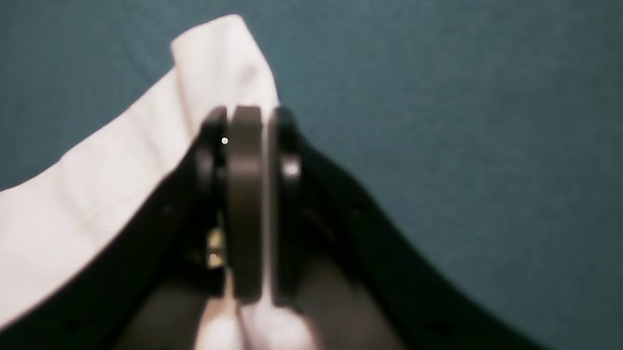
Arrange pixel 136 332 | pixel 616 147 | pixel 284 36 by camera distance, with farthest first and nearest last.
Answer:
1. pixel 284 36
2. pixel 616 147
3. pixel 136 332

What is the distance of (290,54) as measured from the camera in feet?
0.361

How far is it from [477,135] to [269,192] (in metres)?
0.043

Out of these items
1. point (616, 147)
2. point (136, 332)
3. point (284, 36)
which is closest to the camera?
point (136, 332)

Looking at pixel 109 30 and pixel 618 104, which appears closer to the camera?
pixel 618 104

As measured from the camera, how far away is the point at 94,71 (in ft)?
0.479

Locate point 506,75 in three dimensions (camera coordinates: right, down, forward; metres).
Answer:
(0.036, -0.019, 0.089)

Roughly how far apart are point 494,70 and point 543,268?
3.7 centimetres

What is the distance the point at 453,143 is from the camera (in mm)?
92

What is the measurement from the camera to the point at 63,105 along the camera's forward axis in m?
0.153

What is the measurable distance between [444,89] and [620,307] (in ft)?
0.156

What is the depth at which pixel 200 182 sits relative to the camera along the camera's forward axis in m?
0.086

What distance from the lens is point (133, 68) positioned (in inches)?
5.38

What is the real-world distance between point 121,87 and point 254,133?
0.066 metres

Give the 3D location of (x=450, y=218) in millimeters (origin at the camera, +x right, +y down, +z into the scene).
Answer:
(27, 8, 91)

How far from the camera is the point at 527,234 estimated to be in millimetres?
86

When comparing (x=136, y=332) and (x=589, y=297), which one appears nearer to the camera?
(x=136, y=332)

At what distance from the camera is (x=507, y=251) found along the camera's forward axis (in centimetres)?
8.7

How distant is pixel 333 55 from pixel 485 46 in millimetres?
32

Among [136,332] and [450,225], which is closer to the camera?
[136,332]

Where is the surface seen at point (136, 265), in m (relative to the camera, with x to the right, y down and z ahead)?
(-0.027, 0.014, 0.066)

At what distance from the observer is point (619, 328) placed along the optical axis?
3.12 inches
